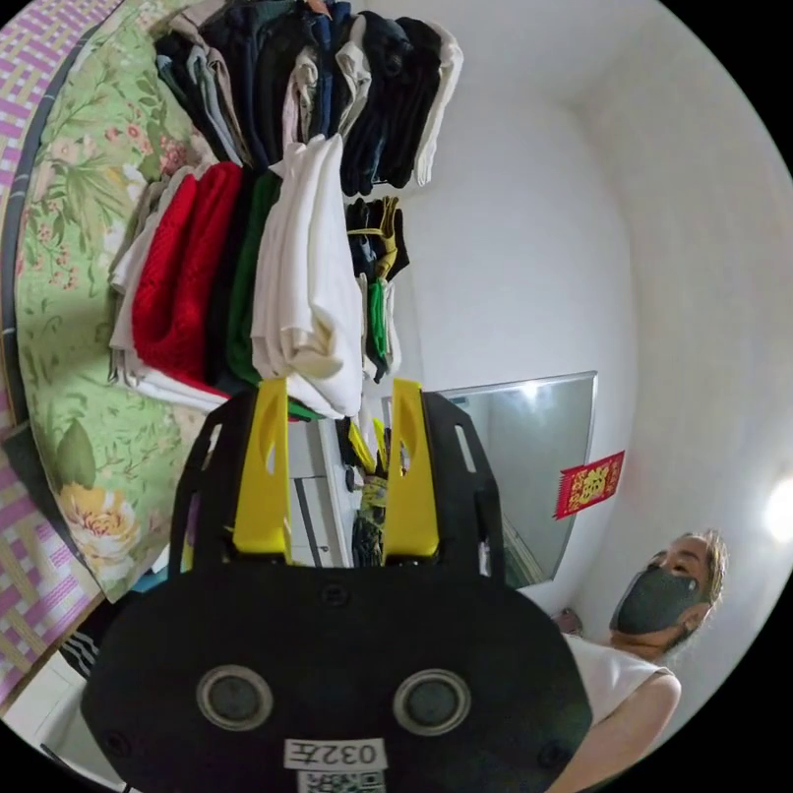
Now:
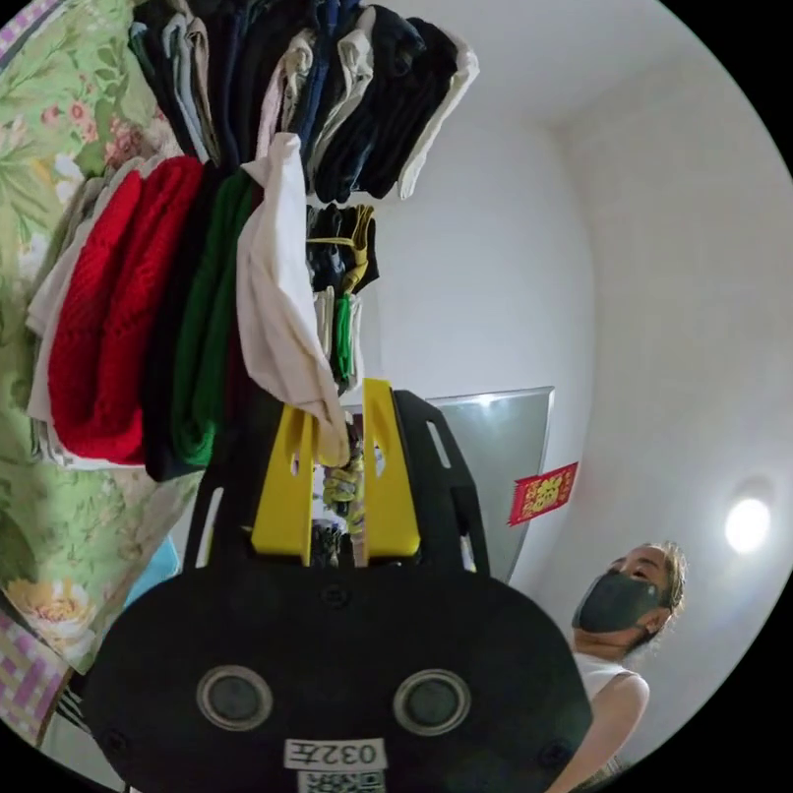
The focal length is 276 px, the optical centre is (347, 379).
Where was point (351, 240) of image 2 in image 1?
[380, 230]
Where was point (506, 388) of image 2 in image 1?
[548, 374]
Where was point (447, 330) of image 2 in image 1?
[485, 316]
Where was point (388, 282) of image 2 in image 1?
[422, 269]
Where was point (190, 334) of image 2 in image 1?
[241, 283]
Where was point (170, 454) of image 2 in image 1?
[226, 373]
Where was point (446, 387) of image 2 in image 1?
[488, 374]
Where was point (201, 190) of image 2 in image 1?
[243, 186]
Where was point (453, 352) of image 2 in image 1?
[492, 339]
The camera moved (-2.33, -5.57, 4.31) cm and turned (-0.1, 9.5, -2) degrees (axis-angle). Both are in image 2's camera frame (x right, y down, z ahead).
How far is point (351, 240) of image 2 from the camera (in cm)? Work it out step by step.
Same point in image 1: (380, 230)
Lens distortion: too large to triangulate
Depth by eye ≈ 70.3 cm
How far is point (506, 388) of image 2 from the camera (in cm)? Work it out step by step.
Same point in image 1: (548, 374)
Lens distortion: too large to triangulate
Depth by eye ≈ 161.7 cm
